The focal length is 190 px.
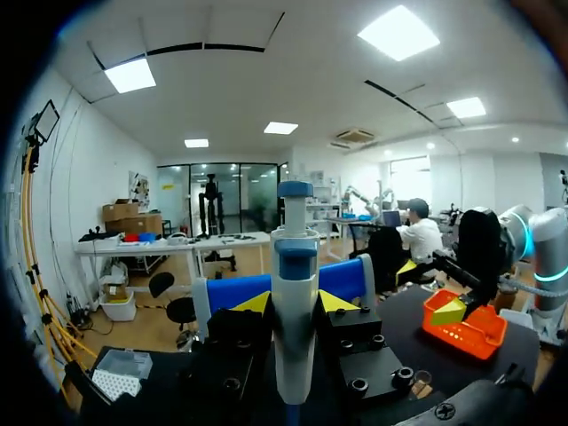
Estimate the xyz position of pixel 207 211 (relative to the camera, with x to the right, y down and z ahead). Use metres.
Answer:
(-1.429, -0.174, 2.913)

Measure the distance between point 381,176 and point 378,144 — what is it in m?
2.138

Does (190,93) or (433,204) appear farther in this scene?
(433,204)

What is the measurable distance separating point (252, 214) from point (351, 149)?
3.566 metres

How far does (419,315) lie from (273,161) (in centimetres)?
600.4

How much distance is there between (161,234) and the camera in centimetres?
283.4

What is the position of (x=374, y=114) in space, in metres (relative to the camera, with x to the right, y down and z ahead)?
(1.399, -1.854, 2.662)

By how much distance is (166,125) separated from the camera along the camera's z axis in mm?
2621

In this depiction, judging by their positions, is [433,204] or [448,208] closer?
[448,208]

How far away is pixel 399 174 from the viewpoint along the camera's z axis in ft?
18.209

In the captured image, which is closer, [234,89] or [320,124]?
[234,89]

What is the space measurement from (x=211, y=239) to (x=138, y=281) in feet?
5.452

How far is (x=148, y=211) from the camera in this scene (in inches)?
149.01

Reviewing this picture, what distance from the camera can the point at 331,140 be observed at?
429.0 centimetres

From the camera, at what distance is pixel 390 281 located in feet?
4.203

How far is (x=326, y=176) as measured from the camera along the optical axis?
504.4 cm

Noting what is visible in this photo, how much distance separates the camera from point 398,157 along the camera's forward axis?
5134 millimetres

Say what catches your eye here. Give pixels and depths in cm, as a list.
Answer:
- pipette (295,253): 8.7 cm
